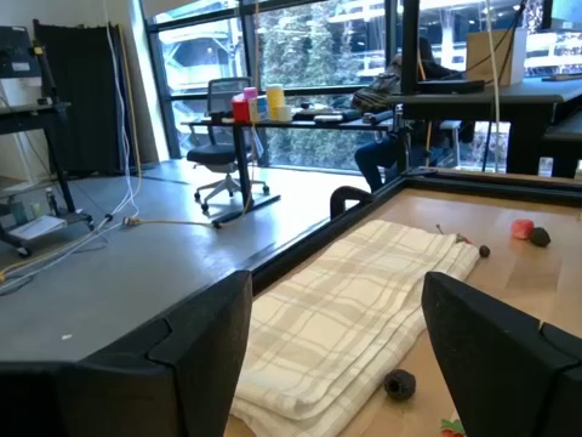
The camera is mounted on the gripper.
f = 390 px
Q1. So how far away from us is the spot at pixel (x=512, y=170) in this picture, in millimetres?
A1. 1004 millimetres, roughly.

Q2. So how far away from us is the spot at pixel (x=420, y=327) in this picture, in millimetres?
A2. 343 millimetres, roughly.

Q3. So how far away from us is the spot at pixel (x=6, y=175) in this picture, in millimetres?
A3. 4105 millimetres, roughly.

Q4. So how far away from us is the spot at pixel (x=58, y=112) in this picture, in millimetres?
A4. 3045 millimetres, roughly.

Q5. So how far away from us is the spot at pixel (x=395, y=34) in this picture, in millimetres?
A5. 3255 millimetres, roughly.

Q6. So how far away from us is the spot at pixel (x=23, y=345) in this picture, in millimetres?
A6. 1774 millimetres, roughly.

